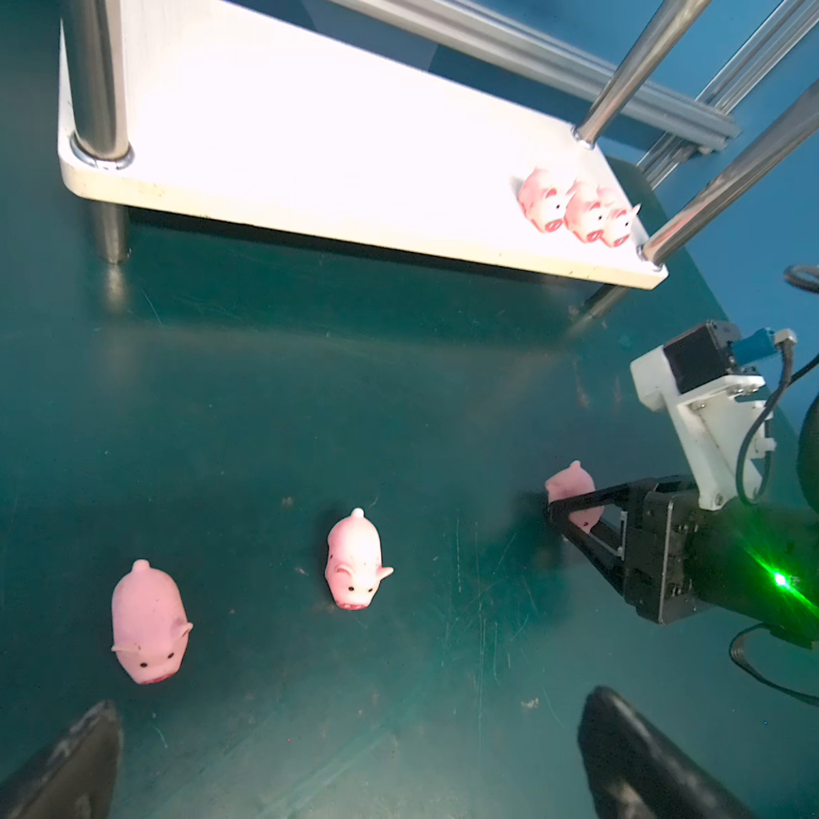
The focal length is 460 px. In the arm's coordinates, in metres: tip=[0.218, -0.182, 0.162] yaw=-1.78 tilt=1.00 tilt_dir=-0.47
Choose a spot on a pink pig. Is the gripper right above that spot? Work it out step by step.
Pink pig: at (569, 482)
Where the gripper would land: (222, 711)
Error right in the image ~ 0.228 m
Error up in the image ~ 0.135 m
Image right, in the arm's axes = (cos(yaw), sin(yaw)) = (cos(-1.78), sin(-1.78)) = (-0.208, -0.978)
Image up, in the arm's axes = (-sin(yaw), cos(yaw)) = (0.978, -0.208)
Move = error right * image right + error up * image up = 0.228 * (-0.208, -0.978) + 0.135 * (0.978, -0.208) = (0.085, -0.251) m
New position = tip + move = (0.218, -0.182) + (0.085, -0.251) = (0.303, -0.433) m
Length of the move = sqrt(0.085**2 + (-0.251)**2) = 0.265 m
Lined up (within 0.02 m)? 0.265 >= 0.02, so no
